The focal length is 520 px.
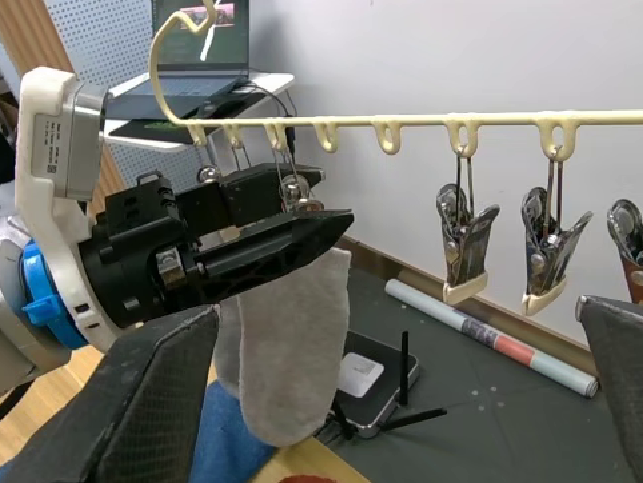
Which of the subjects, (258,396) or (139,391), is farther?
(258,396)

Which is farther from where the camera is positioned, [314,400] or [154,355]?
[314,400]

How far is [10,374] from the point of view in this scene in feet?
0.74

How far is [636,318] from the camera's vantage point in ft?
0.27

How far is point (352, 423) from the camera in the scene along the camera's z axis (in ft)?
3.26

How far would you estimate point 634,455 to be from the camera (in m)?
0.08

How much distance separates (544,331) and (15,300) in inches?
43.45

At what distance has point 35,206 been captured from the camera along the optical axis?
196 mm

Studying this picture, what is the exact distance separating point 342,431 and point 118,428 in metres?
1.02

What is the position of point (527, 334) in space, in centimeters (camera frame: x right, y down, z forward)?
(46.5, 20.9, 114.4)

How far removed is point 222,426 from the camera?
1.281ft

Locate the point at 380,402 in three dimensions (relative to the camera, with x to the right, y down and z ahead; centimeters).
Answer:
(11.7, 31.6, 101.3)

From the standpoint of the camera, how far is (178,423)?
0.08 metres

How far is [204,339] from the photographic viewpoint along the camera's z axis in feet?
0.31

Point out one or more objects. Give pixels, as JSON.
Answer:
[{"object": "laptop", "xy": [231, 48]}, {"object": "light grey sock", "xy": [287, 346]}]

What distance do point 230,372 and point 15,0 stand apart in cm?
36.5

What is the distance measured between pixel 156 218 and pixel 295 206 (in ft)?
0.21

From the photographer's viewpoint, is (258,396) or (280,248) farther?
(258,396)
